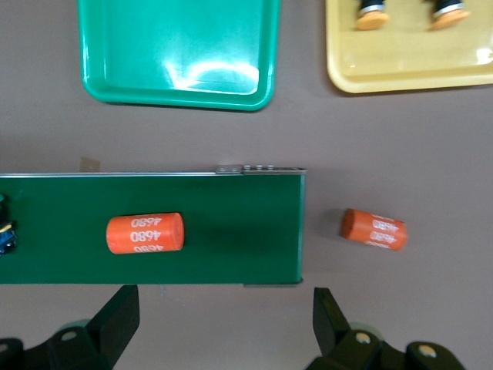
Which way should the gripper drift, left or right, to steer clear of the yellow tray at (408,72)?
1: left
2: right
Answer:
1: left
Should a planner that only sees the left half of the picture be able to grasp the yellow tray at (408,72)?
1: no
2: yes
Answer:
1: no
